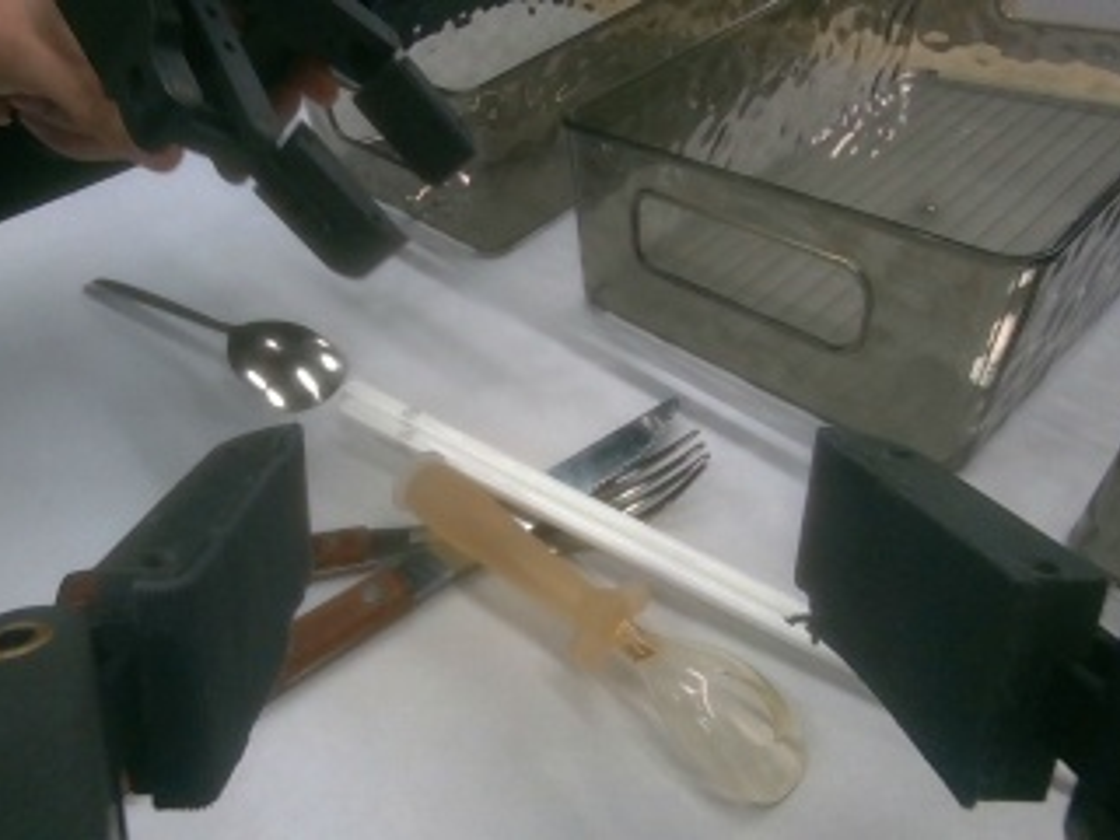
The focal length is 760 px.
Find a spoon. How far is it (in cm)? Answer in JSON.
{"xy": [729, 726], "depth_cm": 17.8}
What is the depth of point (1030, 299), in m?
0.179
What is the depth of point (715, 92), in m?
0.308
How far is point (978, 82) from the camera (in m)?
0.382
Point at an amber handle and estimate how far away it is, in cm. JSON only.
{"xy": [369, 603], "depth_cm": 21.0}
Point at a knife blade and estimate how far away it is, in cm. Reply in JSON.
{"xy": [418, 572], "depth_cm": 21.8}
